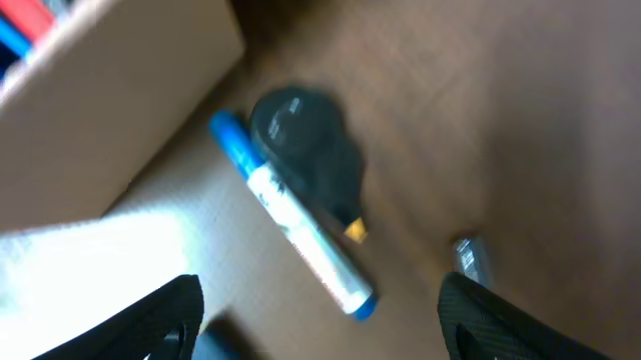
What is the current distance between the fingertips and the blue-tipped white marker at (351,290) (cm)? Approximately 8.9 cm
